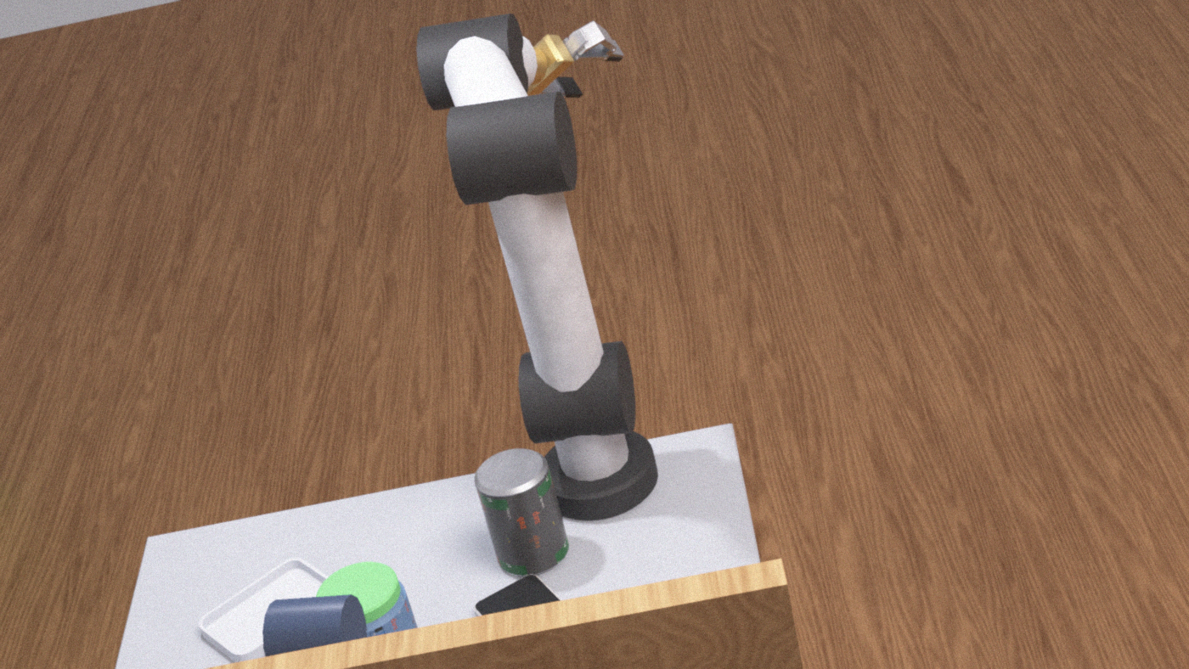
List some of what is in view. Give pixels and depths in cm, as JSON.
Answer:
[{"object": "tray", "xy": [250, 607], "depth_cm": 189.4}]

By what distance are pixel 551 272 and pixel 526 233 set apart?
5.1 centimetres

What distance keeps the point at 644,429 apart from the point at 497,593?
1654mm

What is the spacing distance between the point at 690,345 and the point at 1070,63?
1.332m

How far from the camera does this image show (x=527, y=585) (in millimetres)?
1826

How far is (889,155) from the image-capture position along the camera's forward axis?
4.163 metres

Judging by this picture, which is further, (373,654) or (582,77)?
(582,77)

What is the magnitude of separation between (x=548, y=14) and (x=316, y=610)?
13.181 feet

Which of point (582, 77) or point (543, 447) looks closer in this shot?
point (543, 447)

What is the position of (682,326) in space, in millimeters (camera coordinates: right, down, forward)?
(177, -16, 3739)

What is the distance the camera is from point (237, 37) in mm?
5608

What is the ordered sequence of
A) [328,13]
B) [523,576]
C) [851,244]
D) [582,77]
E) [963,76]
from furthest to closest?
1. [328,13]
2. [582,77]
3. [963,76]
4. [851,244]
5. [523,576]

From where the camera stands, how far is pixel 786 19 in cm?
490.6

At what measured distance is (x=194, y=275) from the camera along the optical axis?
14.289 feet

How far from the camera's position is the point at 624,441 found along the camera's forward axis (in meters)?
1.919

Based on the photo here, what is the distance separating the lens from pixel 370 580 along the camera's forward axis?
5.667 ft

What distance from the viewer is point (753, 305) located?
3.752m

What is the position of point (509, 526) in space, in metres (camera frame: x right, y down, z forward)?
(-0.083, 0.188, 1.813)
